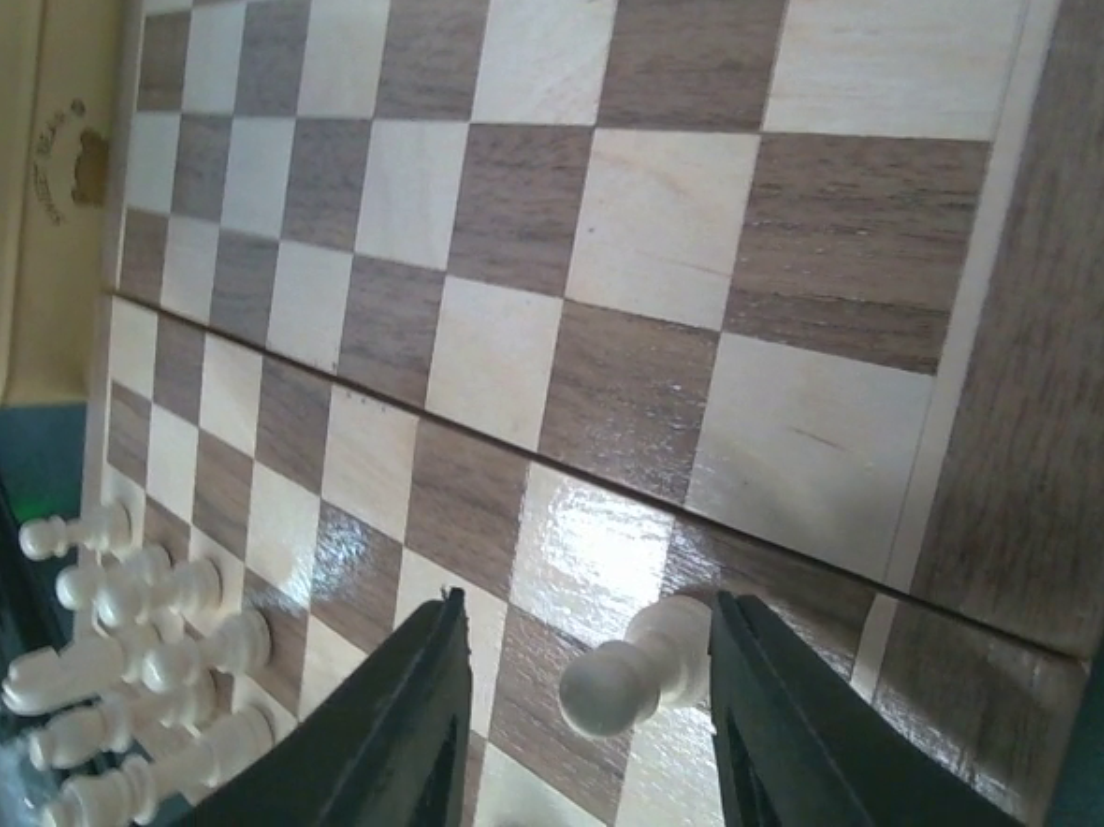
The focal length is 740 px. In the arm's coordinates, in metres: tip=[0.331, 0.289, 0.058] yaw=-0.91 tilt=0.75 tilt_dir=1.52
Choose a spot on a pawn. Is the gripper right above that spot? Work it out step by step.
Pawn: pixel (103, 528)
Spot straight below the gripper: (633, 614)
Error right in the image ≈ -0.206 m
Error up in the image ≈ -0.013 m (as if seen from straight overhead; perspective puts the point's pixel above the landing spot)
Image right, in the arm's axes = (cos(yaw), sin(yaw)) = (cos(-0.91), sin(-0.91)) = (0.614, -0.790)
Image up, in the arm's axes = (-sin(yaw), cos(yaw)) = (0.790, 0.614)
Move = error right × image right + error up × image up = -0.206 × (0.614, -0.790) + (-0.013) × (0.790, 0.614) = (-0.137, 0.155) m
New position = tip + move = (0.331, 0.289) + (-0.137, 0.155) = (0.194, 0.444) m
Length of the move = √((-0.137)² + 0.155²) = 0.207 m
Lined up (within 0.02 m)? 0.207 ≥ 0.02, so no
